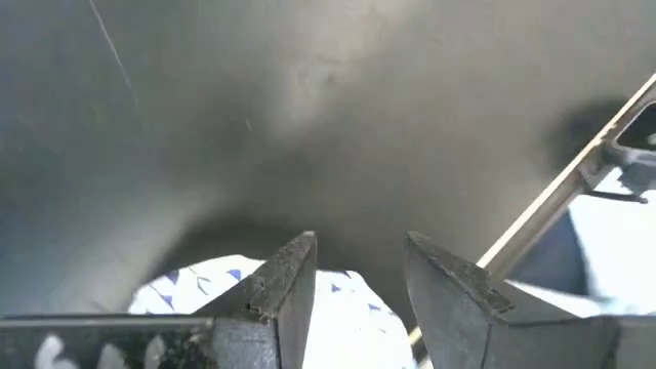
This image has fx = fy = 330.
The picture puts the spot at [25, 117] at a depth of 147 mm.
The picture puts the spot at [185, 220] at a depth of 175 mm.
The picture puts the spot at [297, 193] at a depth of 186 mm.
The picture puts the spot at [482, 86] at a depth of 197 mm.
The picture puts the spot at [518, 296] at a depth of 65 mm.
